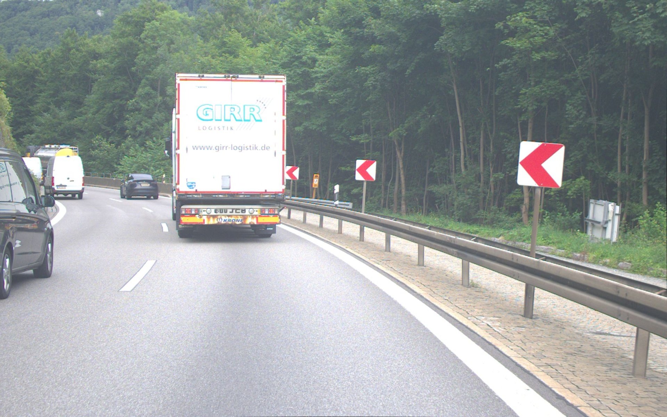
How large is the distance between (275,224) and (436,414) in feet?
63.9

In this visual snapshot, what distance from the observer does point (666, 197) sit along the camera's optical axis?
39491 mm

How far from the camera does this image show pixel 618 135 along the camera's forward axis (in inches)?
1780

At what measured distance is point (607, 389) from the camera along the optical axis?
29.7ft

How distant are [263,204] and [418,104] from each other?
117 ft

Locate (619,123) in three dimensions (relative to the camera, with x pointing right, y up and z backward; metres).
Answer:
(10.27, 2.87, -42.46)

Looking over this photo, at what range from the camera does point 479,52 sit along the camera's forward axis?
50.3m

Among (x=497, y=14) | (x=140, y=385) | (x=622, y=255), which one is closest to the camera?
(x=140, y=385)

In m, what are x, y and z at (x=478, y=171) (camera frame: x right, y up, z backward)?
(6.81, 1.51, -54.93)

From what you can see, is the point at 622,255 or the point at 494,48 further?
the point at 494,48

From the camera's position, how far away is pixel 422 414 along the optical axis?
7.97 metres

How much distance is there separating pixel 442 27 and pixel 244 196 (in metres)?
30.2

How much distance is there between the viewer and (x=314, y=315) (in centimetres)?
1361

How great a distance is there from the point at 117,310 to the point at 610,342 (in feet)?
18.5

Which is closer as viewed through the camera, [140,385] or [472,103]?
[140,385]

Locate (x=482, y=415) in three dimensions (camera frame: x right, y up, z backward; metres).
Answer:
(1.00, -1.39, -7.88)

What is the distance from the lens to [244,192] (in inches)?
1067

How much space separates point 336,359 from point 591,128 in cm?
3528

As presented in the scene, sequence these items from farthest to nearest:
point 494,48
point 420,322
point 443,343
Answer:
point 494,48 > point 420,322 > point 443,343

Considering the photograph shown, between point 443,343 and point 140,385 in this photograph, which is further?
point 443,343

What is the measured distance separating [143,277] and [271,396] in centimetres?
1017

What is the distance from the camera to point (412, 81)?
66454mm

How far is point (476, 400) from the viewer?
330 inches
